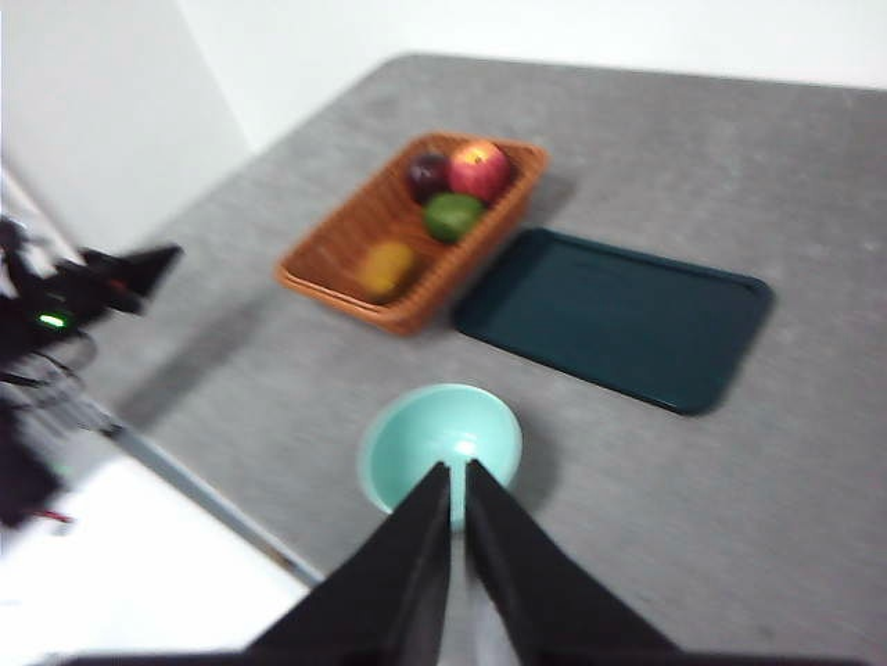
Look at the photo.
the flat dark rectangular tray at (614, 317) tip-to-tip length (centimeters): 26.7
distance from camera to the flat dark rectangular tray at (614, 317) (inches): 23.0
